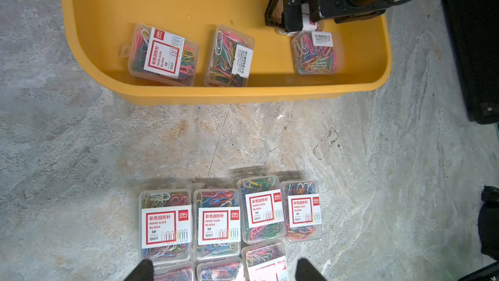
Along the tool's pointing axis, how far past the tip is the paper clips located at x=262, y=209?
Approximately 0.113 m.
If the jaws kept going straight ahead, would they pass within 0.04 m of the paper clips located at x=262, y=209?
no
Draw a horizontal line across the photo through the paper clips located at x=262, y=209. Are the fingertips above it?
No.
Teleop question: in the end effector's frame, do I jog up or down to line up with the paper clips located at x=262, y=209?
Down.
